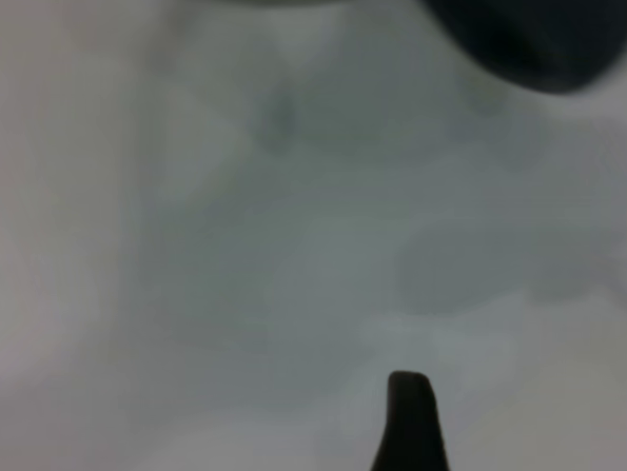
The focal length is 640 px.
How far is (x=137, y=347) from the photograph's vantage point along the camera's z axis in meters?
0.203

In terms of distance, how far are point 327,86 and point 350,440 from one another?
0.424 ft

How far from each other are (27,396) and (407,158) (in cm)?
14.0

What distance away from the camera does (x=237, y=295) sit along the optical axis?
7.87 inches

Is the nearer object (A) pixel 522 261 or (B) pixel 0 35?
(B) pixel 0 35

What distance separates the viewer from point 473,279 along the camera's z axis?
0.210 meters

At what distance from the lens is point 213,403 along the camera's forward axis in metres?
0.217

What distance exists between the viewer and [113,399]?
0.689 ft

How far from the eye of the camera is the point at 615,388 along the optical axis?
241 mm

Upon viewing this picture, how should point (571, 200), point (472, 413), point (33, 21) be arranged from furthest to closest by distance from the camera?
point (472, 413) → point (571, 200) → point (33, 21)

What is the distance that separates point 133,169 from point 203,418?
9.2 cm

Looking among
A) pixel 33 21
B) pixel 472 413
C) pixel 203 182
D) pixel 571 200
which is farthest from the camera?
pixel 472 413

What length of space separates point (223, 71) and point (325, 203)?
0.048 m

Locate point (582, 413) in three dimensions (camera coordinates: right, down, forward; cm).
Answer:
(10.2, 6.8, 24.4)

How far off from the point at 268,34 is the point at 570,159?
0.324 feet

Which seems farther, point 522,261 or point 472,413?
point 472,413

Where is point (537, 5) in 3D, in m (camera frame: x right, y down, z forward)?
(0.060, -0.062, 0.174)

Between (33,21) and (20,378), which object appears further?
(20,378)

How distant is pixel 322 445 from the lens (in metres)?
0.232

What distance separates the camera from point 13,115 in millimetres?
167

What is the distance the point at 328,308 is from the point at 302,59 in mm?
79

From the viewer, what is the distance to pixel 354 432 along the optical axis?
0.761 ft

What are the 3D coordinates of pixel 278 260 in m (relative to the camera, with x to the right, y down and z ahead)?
(-0.011, 0.008, 0.197)
